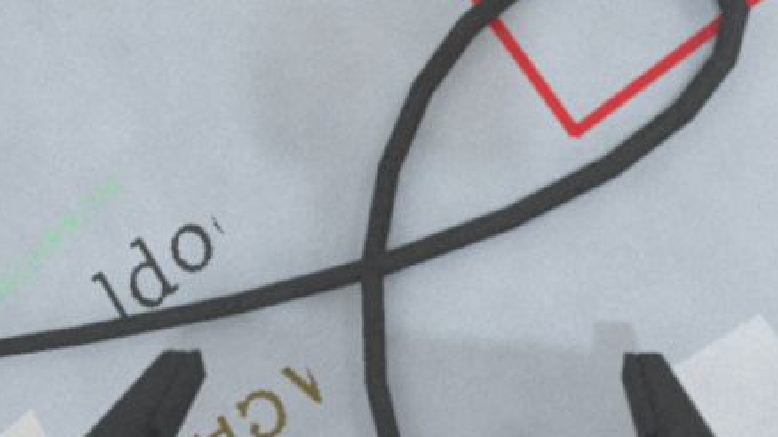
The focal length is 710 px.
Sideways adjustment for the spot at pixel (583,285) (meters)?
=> 0.035 right
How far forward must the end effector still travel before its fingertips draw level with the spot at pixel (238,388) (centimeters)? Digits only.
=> 3.5
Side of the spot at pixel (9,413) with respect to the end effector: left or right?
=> left
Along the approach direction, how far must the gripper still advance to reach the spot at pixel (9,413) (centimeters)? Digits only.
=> 4.9
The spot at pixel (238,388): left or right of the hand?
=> left
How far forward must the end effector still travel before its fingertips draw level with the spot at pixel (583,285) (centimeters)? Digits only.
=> 2.6
